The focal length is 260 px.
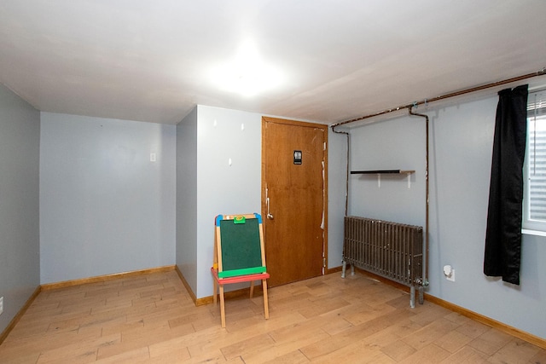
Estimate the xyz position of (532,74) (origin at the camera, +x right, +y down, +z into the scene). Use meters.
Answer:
(2.03, -0.84, 2.03)

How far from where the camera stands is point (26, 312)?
2.75 m

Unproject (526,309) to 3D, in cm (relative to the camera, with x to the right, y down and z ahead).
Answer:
(224, 113, 230)

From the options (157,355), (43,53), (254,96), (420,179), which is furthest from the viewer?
(420,179)

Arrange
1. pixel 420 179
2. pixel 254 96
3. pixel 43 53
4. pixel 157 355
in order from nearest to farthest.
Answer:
pixel 43 53 < pixel 157 355 < pixel 254 96 < pixel 420 179

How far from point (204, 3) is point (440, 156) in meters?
2.83

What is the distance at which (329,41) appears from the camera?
1579 millimetres

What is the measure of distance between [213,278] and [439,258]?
2.59 metres

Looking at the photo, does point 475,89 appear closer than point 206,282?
Yes

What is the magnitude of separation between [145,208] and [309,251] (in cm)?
253

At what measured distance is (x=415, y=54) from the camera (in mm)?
1746

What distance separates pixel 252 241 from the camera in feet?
9.56

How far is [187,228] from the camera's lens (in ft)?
11.3

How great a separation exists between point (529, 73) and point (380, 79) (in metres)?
1.12

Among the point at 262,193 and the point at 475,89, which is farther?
the point at 262,193

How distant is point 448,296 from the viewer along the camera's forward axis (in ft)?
9.38

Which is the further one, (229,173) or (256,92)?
(229,173)

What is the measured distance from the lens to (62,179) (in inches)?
135

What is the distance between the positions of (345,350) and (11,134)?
11.9ft

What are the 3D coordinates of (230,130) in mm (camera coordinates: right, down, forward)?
(-512, -631, 3154)

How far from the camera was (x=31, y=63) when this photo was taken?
1.85 meters

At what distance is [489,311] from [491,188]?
1208 millimetres

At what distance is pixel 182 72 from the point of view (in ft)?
6.68
